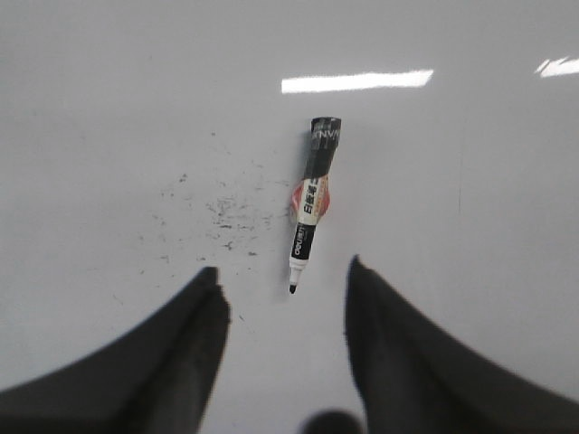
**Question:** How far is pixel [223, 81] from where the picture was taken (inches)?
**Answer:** Estimated at 12.9 in.

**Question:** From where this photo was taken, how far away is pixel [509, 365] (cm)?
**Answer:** The depth is 39.0 cm.

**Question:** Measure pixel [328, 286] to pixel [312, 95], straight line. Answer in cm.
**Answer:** About 15.3 cm, straight-line.

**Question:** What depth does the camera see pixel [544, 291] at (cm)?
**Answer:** I'd estimate 37.5 cm.

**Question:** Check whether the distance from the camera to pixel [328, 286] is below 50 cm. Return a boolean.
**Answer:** true

